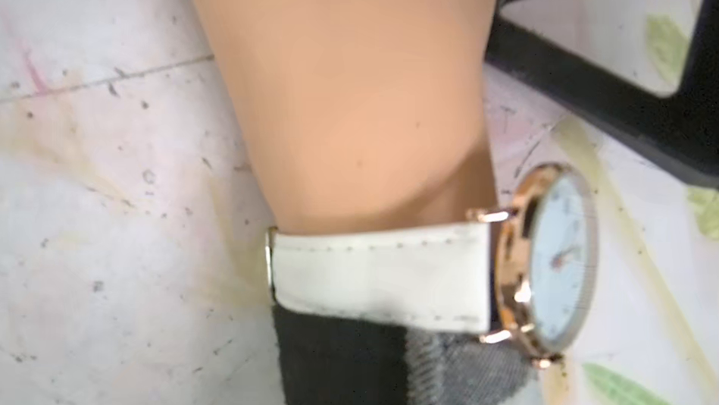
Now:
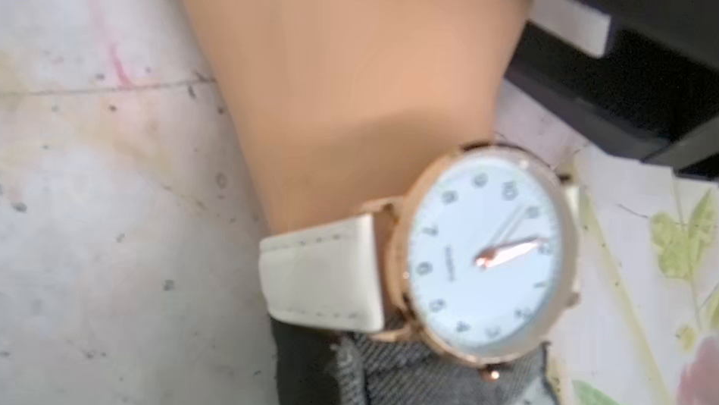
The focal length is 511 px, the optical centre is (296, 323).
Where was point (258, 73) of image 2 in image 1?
moved
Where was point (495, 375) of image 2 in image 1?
moved
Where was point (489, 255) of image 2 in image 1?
moved
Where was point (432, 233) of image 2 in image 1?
moved
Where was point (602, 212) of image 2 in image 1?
[617, 171]
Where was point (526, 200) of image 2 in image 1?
moved
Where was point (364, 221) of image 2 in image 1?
moved
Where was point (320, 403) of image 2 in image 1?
moved
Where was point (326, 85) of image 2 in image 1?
moved
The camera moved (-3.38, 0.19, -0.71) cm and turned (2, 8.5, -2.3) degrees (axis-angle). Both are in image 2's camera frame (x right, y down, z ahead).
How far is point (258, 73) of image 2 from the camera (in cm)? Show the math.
In image 1: it moved, so can't triangulate
Depth by eye ≈ 9.9 cm
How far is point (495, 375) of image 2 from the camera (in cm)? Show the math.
In image 1: it moved, so can't triangulate
Depth by eye ≈ 8.6 cm
